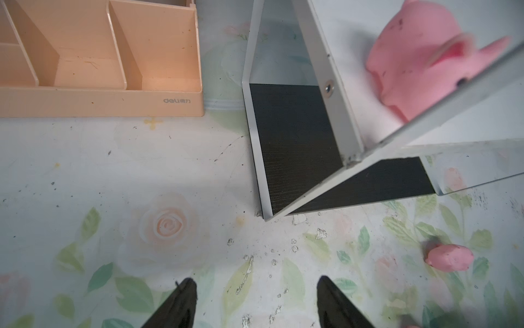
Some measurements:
The approach-axis offset between the TCP and the peach file organizer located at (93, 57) is 8 in.
To line the gripper up with the peach file organizer, it needs to move 8 in to the left.
The horizontal and vertical correction to target the pink pig located at (424, 57) is 2 in to the right and 4 in up.
To line the gripper up with the peach file organizer in its own frame, it must move 4 in up.
